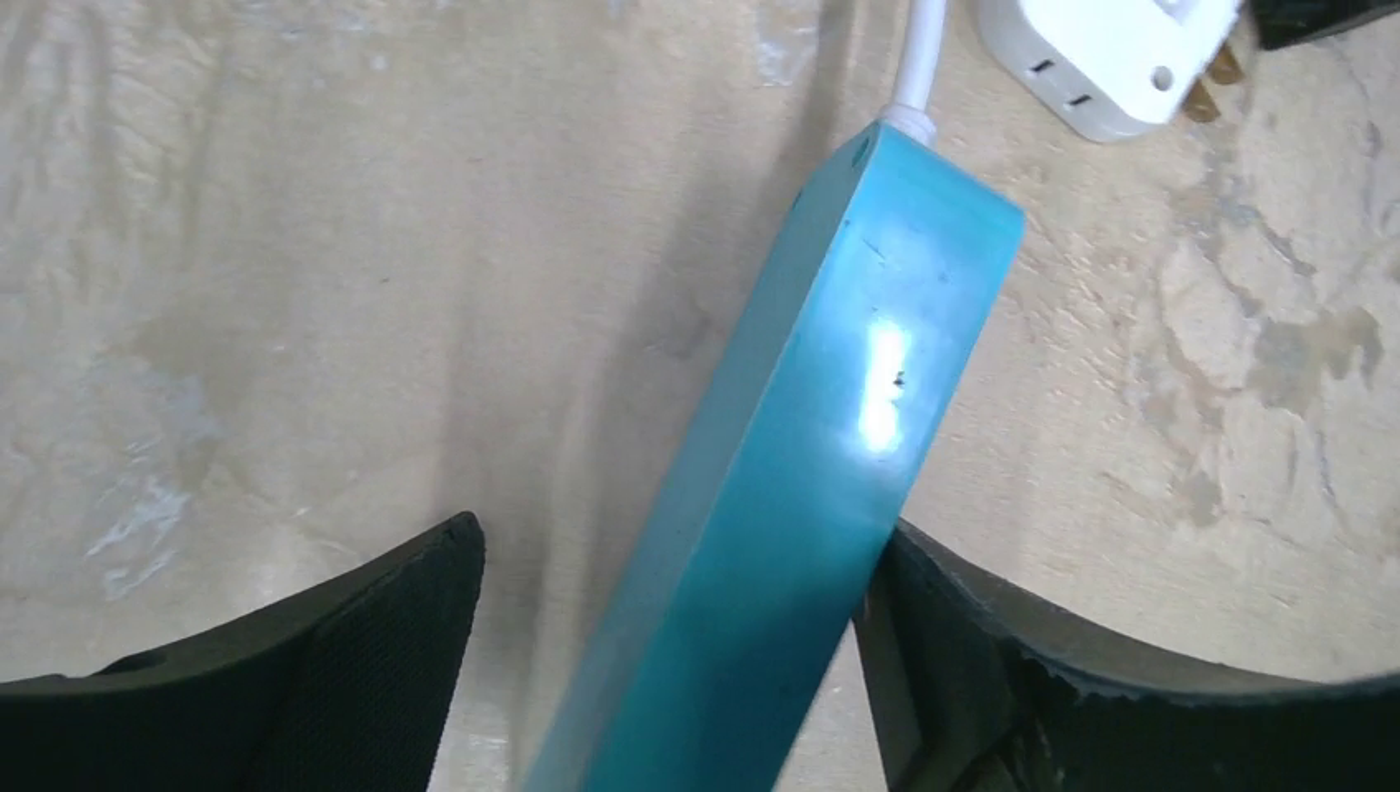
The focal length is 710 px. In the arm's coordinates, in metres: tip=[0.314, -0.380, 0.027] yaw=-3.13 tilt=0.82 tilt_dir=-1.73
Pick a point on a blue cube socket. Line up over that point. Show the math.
Blue cube socket: pixel (794, 469)
Spot straight below the gripper: (672, 518)
Offset right in the image ≈ 0.013 m
Offset up in the image ≈ 0.015 m
Image right, in the arm's axes = (cos(yaw), sin(yaw)) = (cos(-3.13), sin(-3.13)) = (-1.000, -0.012)
Image up, in the arm's axes = (-sin(yaw), cos(yaw)) = (0.012, -1.000)
Move = offset right × image right + offset up × image up = 0.013 × (-1.000, -0.012) + 0.015 × (0.012, -1.000) = (-0.013, -0.015) m
New position = tip + move = (0.314, -0.380) + (-0.013, -0.015) = (0.301, -0.395) m
Length of the move = √((-0.013)² + (-0.015)²) = 0.01985 m
Lined up before the move (within 0.02 m)? 0.01985 < 0.02, so yes
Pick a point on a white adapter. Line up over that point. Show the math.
White adapter: pixel (1105, 56)
Spot straight below the gripper: (672, 518)
Offset right in the image ≈ 0.098 m
Offset up in the image ≈ 0.103 m
Image right, in the arm's axes = (cos(yaw), sin(yaw)) = (cos(-3.13), sin(-3.13)) = (-1.000, -0.012)
Image up, in the arm's axes = (-sin(yaw), cos(yaw)) = (0.012, -1.000)
Move = offset right × image right + offset up × image up = 0.098 × (-1.000, -0.012) + 0.103 × (0.012, -1.000) = (-0.097, -0.104) m
New position = tip + move = (0.314, -0.380) + (-0.097, -0.104) = (0.217, -0.484) m
Length of the move = √((-0.097)² + (-0.104)²) = 0.142 m
Lined up before the move (within 0.02 m)? 0.142 ≥ 0.02, so no
